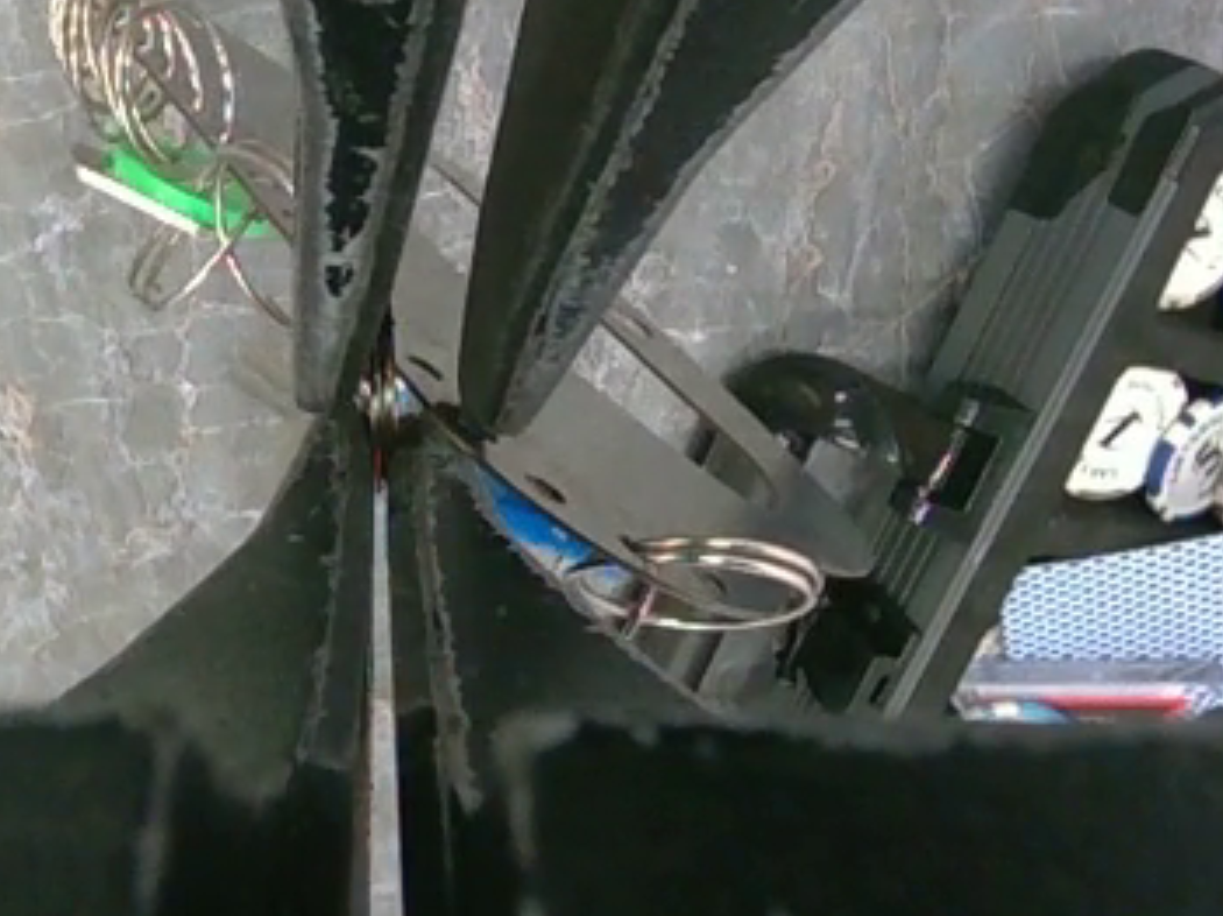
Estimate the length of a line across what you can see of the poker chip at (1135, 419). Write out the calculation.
True size: about 3.6 cm
Edge pixels: (1096, 499), (1160, 371)
Size in the image = sqrt((1160 - 1096)^2 + (499 - 371)^2) = 143 px
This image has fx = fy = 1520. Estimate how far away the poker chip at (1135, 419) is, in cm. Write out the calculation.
Depth = focal length * true size / size in the image = 1520 * 3.6 / 143 = 38.3 cm
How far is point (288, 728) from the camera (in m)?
0.074
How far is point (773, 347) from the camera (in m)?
0.398
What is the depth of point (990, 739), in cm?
3.4
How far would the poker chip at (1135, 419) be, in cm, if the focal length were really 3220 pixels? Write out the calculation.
Depth = focal length * true size / size in the image = 3220 * 3.6 / 143 = 81.1 cm
